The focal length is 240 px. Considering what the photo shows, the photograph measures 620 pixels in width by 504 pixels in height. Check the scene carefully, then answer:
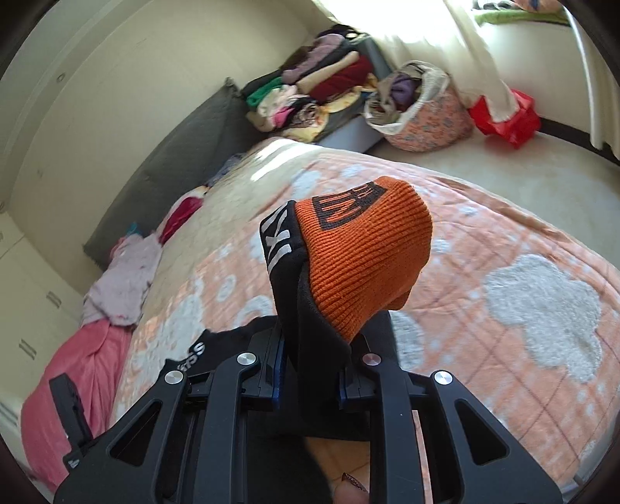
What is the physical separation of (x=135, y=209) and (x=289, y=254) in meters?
2.30

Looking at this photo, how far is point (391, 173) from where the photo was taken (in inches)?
15.50

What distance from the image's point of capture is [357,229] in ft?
0.24

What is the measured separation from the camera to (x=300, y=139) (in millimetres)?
1385

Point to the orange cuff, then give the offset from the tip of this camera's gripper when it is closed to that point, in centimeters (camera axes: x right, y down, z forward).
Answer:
(364, 256), offset (1.6, -3.6, -5.9)

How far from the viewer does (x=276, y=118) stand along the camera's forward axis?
1.37 meters

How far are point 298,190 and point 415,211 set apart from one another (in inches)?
20.94

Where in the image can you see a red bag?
(522, 125)

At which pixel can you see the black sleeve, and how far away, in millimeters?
(306, 326), 70 millimeters

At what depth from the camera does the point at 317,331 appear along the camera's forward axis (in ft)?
0.22

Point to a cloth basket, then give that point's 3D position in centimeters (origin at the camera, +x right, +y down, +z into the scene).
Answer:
(422, 109), at (58.4, -73.9, 94.4)

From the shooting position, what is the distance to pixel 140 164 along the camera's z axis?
5.674 feet

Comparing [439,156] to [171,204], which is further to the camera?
[171,204]

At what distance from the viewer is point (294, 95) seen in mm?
1316

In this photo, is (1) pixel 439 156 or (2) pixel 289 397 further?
(1) pixel 439 156

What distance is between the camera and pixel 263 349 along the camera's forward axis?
84 millimetres

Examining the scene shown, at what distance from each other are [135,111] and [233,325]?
237.7cm

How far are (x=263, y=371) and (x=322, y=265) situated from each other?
4.2 cm

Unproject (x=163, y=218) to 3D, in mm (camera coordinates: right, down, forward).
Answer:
(-1280, -321, 1814)

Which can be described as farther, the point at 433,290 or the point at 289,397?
the point at 433,290

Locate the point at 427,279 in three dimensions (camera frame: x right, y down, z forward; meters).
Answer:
(0.122, 0.026, 0.223)
